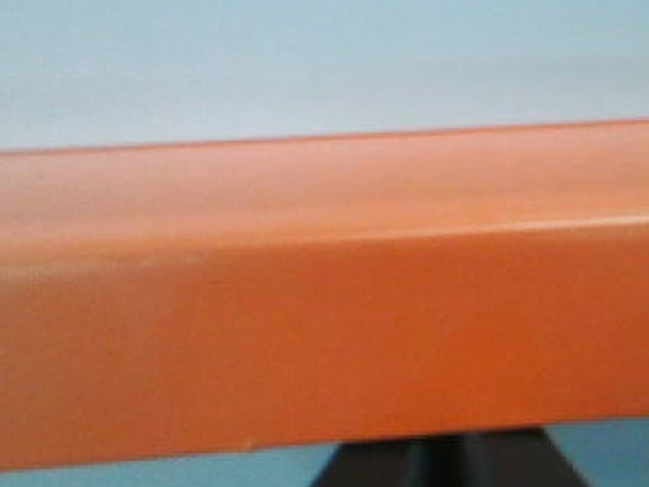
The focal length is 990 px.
The straight-line distance between the gripper tips and the orange bar at (123, 303) is 46mm.
